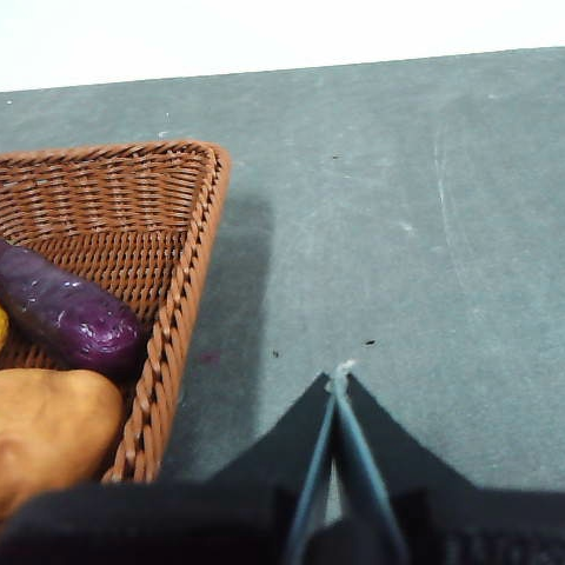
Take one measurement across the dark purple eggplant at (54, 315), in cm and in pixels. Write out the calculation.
Real size ≈ 3.6 cm
Edge pixels: (37, 343), (79, 276)
Size in the image = √((79 - 37)² + (343 - 276)²) = 79 px
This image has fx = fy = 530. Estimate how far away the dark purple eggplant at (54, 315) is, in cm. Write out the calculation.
Depth = focal length · real size / size in the image = 530 · 3.6 / 79 = 24.2 cm
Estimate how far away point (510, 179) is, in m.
0.434
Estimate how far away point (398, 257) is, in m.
0.358
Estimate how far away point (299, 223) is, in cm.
39.8
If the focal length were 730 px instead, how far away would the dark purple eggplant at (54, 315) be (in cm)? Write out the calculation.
Depth = focal length · real size / size in the image = 730 · 3.6 / 79 = 33.3 cm
